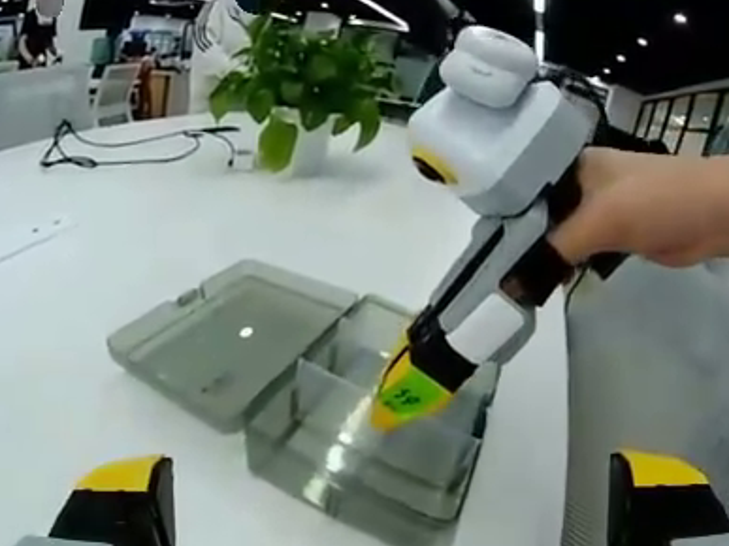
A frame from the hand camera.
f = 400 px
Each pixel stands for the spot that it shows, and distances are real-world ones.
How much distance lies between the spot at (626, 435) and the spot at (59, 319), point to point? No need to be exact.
47 cm

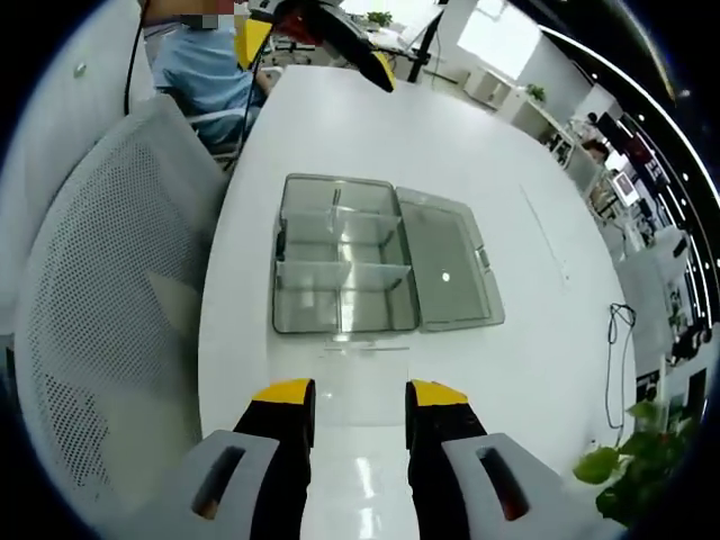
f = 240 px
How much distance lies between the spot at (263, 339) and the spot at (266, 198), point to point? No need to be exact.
16 cm

